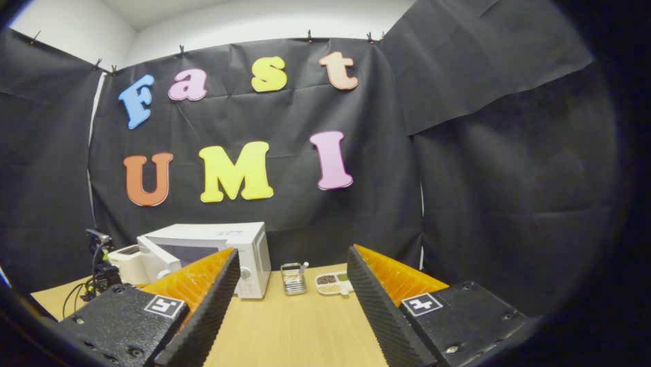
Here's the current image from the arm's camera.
Seen from the camera, the spot at (218, 10) lies at a depth of 128 cm.
The spot at (253, 42) sits 98 cm from the camera.
Looking through the camera, the spot at (338, 31) is about 120 cm away.
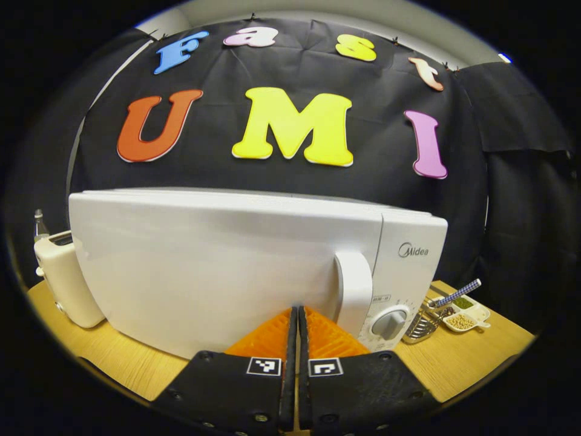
Seen from the camera, the spot at (252, 113) lies at a depth of 49 cm.
The spot at (356, 227) sits 12 cm from the camera.
Looking through the camera, the spot at (151, 139) is about 45 cm away.
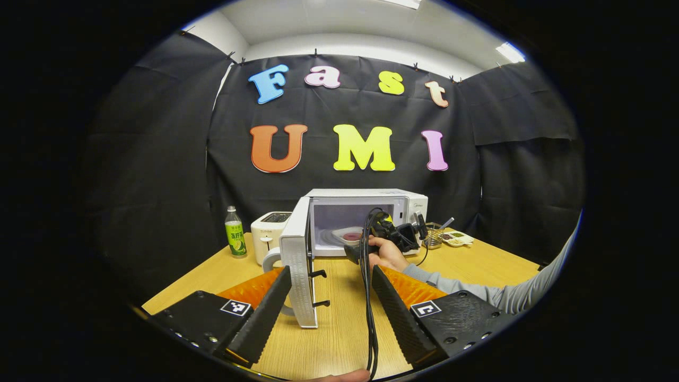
Seen from the camera, the spot at (223, 109) lies at a depth of 73 cm.
The spot at (464, 102) sits 90 cm from the camera.
Looking through the camera, the spot at (472, 170) is about 92 cm away.
